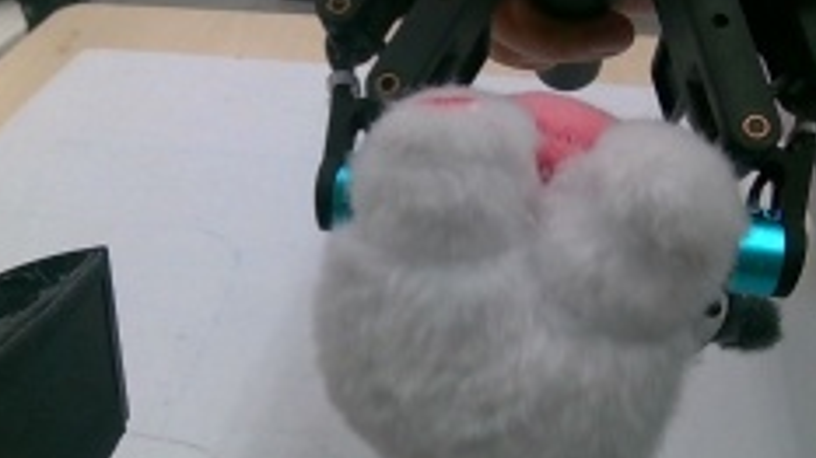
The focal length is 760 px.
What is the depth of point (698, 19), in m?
0.153
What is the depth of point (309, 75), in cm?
55.1
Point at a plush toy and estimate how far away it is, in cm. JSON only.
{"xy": [534, 249], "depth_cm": 8.7}
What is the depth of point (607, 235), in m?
0.084
